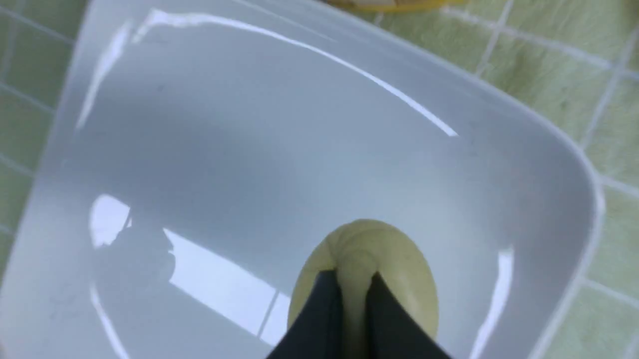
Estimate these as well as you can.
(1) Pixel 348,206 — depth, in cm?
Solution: 22.0cm.
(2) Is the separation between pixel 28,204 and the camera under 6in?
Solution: No.
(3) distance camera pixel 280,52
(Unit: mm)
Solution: 216mm.
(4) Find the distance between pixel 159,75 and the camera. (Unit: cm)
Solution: 23.7cm.
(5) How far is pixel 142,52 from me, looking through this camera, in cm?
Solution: 23.2cm.
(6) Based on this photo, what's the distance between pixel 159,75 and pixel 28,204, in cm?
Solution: 11.7cm.
